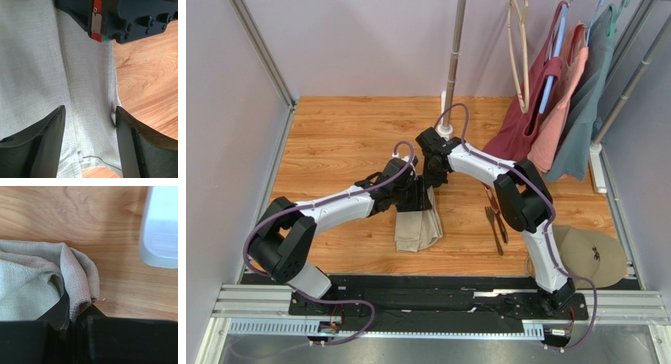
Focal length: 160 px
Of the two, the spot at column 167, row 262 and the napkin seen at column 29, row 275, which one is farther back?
The napkin seen at column 29, row 275.
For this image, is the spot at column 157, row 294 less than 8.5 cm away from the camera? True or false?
false
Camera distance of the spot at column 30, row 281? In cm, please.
It's 14.1 cm away.
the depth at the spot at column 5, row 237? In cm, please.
14.1 cm from the camera.
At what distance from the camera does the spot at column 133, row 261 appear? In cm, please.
It's 12.9 cm away.
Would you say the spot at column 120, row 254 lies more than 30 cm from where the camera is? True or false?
false
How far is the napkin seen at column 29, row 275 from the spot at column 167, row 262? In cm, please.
Best guess: 10.4 cm.
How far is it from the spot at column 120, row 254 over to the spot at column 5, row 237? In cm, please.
Estimated: 10.5 cm.
